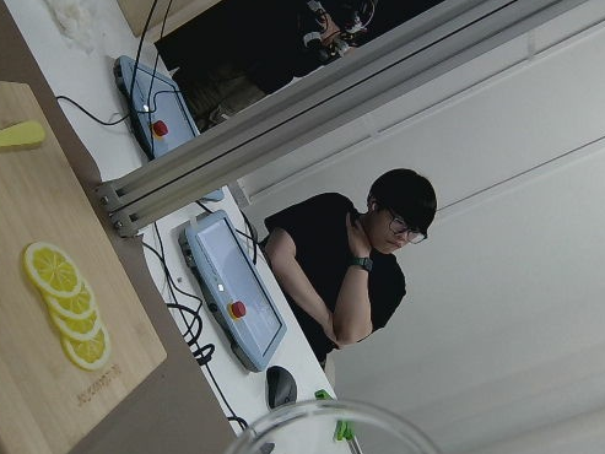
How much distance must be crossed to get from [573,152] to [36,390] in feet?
7.747

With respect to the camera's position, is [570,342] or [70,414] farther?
[570,342]

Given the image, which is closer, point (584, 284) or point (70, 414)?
point (70, 414)

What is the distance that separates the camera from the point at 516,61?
2310 millimetres

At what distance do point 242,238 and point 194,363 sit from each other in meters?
0.582

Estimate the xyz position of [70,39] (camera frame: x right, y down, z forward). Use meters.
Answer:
(-0.400, -0.323, 0.960)

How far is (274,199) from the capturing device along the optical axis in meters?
2.611

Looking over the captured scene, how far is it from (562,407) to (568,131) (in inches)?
44.12

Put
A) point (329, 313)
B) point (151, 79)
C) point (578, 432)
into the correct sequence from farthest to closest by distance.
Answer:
point (578, 432) → point (329, 313) → point (151, 79)

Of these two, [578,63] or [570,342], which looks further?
[570,342]

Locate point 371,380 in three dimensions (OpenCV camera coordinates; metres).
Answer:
(0.328, 0.739, 2.742)

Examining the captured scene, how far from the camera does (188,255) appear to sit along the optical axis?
1005 millimetres

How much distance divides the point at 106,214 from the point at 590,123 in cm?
221.1

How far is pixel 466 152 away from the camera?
2423 millimetres

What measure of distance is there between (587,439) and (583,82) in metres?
1.384

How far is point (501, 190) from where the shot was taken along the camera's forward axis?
242.8cm

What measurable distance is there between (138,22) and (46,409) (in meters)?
0.994

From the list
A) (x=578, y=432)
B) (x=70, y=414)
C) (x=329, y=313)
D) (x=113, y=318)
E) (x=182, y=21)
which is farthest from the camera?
(x=578, y=432)

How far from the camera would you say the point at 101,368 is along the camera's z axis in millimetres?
504

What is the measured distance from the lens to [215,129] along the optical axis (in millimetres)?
600

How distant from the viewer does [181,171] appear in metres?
0.613

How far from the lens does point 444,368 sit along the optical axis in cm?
266.4

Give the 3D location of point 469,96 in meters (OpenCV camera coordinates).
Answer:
(0.685, -0.538, 2.364)
